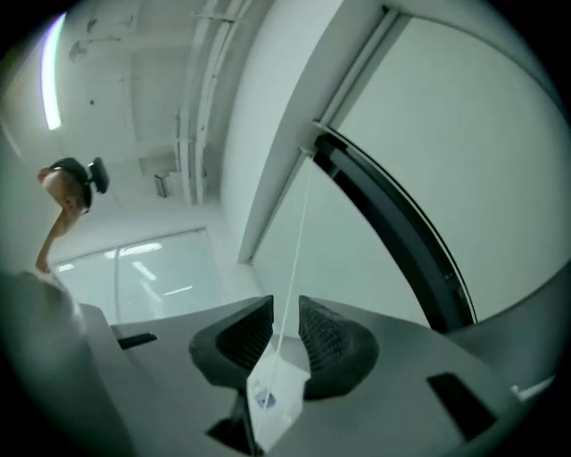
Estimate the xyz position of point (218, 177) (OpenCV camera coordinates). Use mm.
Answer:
(-1071, -864, 1963)

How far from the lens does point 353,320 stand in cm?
6.1

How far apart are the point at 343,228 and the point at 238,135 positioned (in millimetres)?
1076

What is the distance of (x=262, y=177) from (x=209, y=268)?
3.987 feet

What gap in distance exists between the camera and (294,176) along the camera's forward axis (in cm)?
70.8

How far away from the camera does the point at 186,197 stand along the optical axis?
1550 mm

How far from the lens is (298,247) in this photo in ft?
2.547

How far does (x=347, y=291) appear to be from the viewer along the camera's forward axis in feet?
1.783

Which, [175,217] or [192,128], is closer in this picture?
[192,128]

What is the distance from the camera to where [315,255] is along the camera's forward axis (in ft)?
2.236

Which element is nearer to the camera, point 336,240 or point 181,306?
point 336,240

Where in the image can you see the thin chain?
(298,245)

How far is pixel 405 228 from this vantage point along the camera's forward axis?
385mm

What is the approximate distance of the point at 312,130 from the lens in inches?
22.26

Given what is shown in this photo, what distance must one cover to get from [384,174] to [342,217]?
22.5cm

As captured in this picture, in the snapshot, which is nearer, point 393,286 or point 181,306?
point 393,286

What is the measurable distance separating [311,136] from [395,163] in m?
0.422

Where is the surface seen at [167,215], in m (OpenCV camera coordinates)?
(-1.594, -0.205, 1.486)
